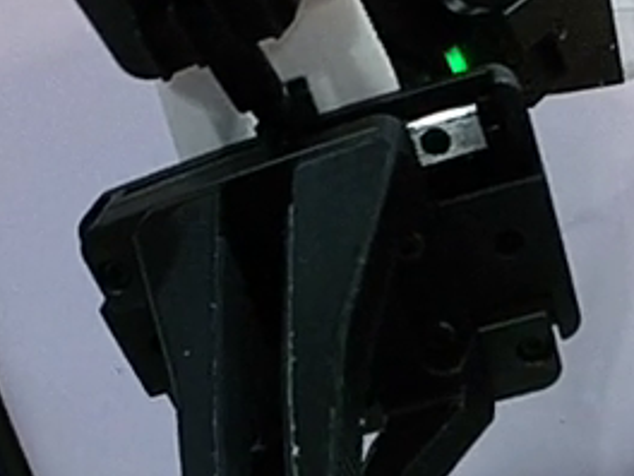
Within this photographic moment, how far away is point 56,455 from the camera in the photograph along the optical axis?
33.70 inches

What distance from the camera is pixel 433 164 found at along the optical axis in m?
0.18

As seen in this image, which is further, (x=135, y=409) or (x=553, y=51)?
(x=135, y=409)

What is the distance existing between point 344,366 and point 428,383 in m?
0.04

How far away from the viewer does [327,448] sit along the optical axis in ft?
0.38

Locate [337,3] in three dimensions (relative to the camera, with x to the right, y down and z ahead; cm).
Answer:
(0.4, -5.1, 17.7)

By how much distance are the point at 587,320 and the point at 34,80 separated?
0.57 metres

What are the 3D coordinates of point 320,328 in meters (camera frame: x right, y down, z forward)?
(0.001, 0.014, 0.130)

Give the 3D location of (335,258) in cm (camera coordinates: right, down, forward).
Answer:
(0.3, 0.3, 13.8)

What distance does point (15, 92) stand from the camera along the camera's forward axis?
77.2cm

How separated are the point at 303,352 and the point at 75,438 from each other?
0.79 m

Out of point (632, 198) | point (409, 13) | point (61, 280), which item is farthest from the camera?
point (61, 280)

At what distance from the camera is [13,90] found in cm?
77.2

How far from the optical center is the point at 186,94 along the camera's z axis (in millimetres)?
184

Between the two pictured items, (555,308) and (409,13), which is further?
(409,13)

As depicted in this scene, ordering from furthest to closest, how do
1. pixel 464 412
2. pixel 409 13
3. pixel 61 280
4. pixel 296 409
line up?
pixel 61 280 > pixel 409 13 > pixel 464 412 > pixel 296 409

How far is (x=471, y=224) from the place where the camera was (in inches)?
7.00

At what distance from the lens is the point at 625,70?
0.32 meters

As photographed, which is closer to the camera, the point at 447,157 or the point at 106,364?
the point at 447,157

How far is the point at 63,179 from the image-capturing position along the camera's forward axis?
2.565 feet

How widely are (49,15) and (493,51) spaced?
604 mm

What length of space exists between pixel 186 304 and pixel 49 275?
70.9cm

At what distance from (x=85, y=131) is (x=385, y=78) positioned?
62.9 cm
